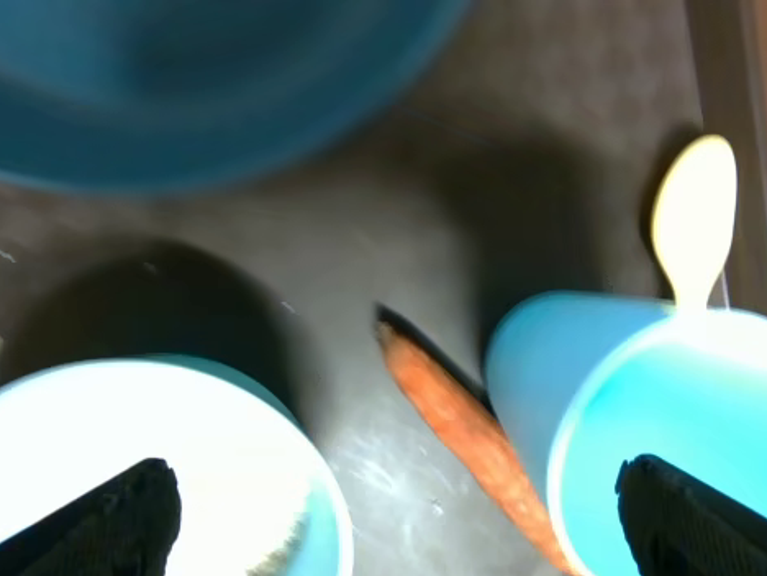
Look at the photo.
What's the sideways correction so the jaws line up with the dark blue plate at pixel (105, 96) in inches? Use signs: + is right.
-3.6
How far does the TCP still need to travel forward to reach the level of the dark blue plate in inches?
4.2
